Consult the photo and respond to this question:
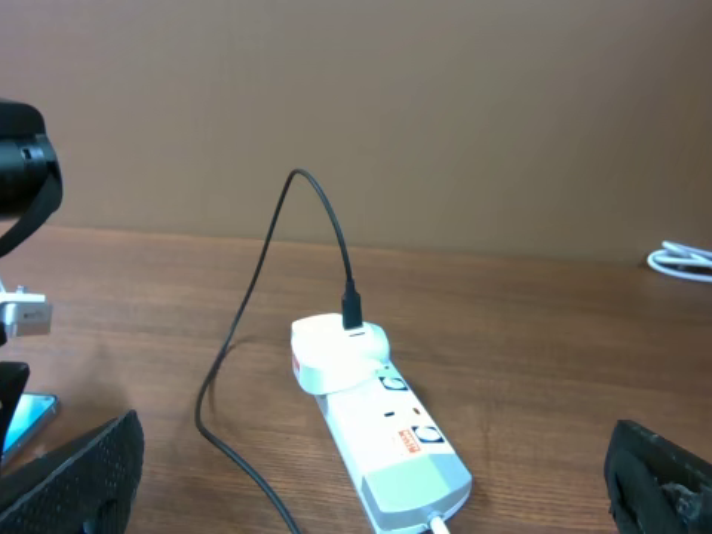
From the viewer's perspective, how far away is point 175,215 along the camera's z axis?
0.670m

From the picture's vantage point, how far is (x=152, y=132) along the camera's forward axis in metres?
0.621

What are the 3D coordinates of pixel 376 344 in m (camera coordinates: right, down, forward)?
(0.015, 0.056, 0.348)

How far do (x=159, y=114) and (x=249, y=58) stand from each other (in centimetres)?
14.0

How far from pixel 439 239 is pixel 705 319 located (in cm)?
31.2

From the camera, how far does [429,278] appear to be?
567mm

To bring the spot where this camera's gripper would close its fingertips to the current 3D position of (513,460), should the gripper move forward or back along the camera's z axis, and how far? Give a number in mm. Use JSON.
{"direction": "forward", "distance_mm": 229}

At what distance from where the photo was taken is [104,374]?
1.313ft

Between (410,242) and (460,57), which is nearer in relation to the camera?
(460,57)

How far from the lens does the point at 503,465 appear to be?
32.0cm

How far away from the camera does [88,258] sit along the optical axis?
0.594 metres

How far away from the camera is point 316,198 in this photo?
0.634 metres

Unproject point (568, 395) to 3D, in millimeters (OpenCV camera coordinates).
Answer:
(174, 105, 384)

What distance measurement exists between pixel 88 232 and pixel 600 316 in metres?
0.656

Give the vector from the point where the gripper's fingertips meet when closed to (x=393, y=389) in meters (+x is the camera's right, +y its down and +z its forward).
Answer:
(0.024, 0.055, 0.257)

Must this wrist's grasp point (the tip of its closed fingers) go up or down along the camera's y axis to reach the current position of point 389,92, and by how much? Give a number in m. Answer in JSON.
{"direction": "up", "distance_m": 0.240}

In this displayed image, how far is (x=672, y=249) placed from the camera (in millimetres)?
598

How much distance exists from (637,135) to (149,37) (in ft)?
1.924

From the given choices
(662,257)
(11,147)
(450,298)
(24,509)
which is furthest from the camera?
(662,257)

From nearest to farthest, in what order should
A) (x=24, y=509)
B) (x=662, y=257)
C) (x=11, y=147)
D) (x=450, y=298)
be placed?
(x=24, y=509) → (x=11, y=147) → (x=450, y=298) → (x=662, y=257)

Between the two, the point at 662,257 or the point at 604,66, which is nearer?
the point at 604,66

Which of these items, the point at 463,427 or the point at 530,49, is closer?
the point at 463,427

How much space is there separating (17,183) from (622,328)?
0.512m

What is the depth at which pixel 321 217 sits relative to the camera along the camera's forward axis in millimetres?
646

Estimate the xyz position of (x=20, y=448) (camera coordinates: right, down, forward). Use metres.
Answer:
(-0.224, 0.121, 0.328)

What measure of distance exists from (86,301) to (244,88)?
11.77 inches

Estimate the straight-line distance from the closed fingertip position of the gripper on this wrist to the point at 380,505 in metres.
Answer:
0.197
